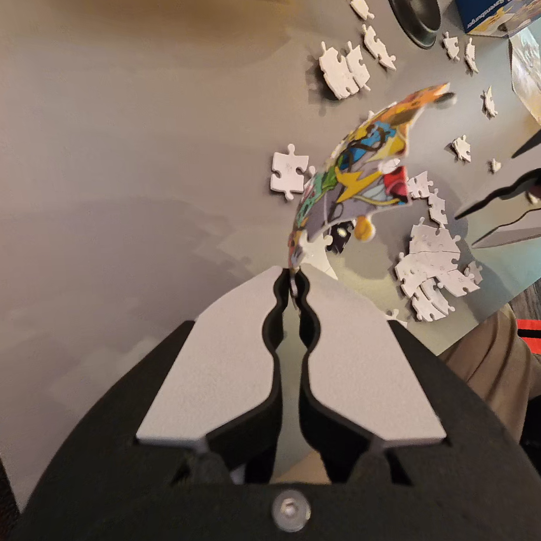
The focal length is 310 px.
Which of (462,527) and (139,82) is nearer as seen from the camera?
(462,527)

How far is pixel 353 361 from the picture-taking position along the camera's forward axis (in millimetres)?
77

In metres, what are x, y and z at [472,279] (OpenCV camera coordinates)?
(0.216, 0.012, 0.319)

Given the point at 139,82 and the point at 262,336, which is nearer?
the point at 262,336

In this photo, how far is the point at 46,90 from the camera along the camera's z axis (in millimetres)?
153

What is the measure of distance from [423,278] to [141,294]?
234 millimetres

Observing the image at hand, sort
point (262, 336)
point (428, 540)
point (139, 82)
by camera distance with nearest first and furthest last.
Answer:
point (428, 540)
point (262, 336)
point (139, 82)

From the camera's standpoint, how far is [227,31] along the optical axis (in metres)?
0.213

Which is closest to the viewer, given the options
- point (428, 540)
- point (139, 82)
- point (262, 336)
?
point (428, 540)

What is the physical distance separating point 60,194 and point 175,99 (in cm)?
8.2

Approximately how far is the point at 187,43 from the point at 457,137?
1.039ft

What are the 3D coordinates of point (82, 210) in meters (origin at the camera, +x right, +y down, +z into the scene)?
(-0.083, -0.026, 0.150)

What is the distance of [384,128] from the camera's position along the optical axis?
0.098 m

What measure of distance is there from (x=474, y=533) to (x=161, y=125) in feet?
0.648

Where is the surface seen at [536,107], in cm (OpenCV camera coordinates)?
(48.4, -29.2, 55.7)

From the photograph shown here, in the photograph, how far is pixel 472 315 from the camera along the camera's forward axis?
31.3cm

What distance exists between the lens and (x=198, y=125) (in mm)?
189

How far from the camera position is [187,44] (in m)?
0.195

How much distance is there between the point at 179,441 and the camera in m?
0.062

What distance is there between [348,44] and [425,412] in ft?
0.999

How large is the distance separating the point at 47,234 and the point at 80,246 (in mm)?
12

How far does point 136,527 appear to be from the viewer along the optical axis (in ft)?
0.150
